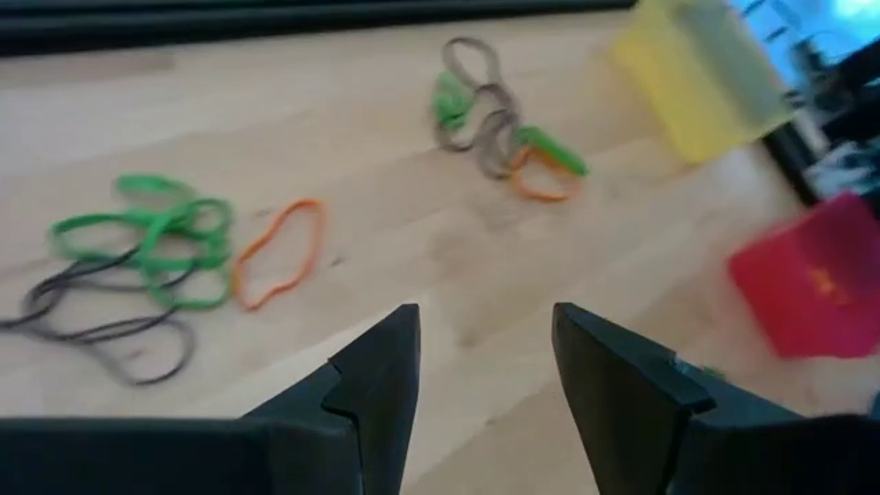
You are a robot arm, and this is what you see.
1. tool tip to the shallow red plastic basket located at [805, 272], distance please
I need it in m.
Around 0.416 m
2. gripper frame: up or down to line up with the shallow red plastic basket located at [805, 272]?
Down
